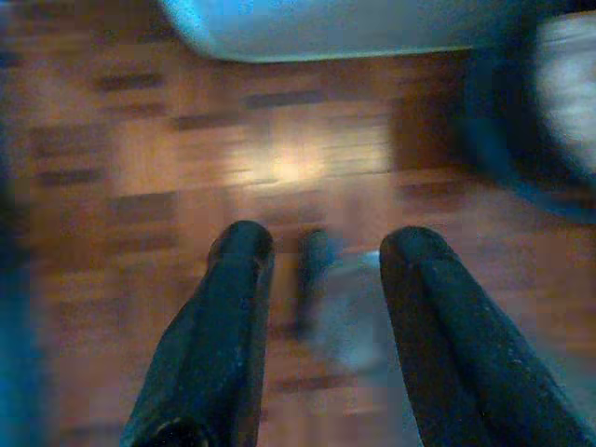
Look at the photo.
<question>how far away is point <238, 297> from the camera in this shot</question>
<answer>6.5 centimeters.</answer>
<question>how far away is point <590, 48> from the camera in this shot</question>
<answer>43.4 centimeters.</answer>
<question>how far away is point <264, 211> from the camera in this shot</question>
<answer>60.5 centimeters.</answer>
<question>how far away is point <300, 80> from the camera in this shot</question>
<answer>59.4 centimeters.</answer>
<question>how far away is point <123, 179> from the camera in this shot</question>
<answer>60.4 centimeters.</answer>
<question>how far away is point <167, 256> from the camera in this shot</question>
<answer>60.0 centimeters.</answer>
